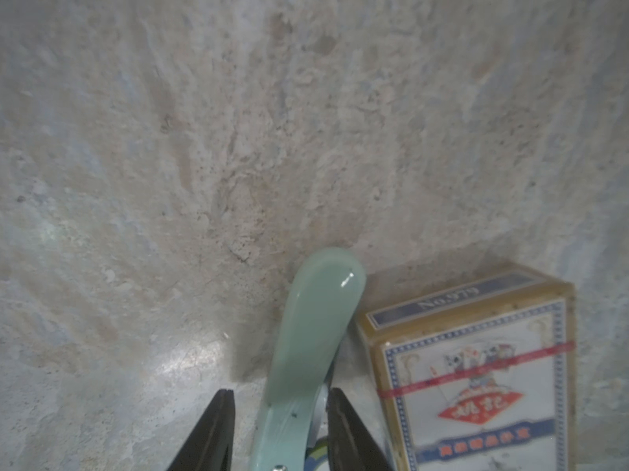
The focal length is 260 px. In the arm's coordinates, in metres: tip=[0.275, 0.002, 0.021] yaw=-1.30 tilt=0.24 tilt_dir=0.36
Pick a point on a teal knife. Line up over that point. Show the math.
Teal knife: pixel (312, 318)
Where the gripper would land: (280, 394)
Gap right in the image ~ 0.010 m
Gap up in the image ~ 0.029 m
Image right, in the arm's axes = (cos(yaw), sin(yaw)) = (cos(-1.30), sin(-1.30)) = (0.267, -0.964)
Image up, in the arm's axes = (-sin(yaw), cos(yaw)) = (0.964, 0.267)
Move = gap right * image right + gap up * image up = 0.010 * (0.267, -0.964) + 0.029 * (0.964, 0.267) = (0.031, -0.002) m
Goal = tip + move = (0.275, 0.002) + (0.031, -0.002) = (0.306, 0.000) m
Length of the move = sqrt(0.031**2 + (-0.002)**2) = 0.031 m
Lined up before moving (within 0.02 m)? 0.031 >= 0.02, so no
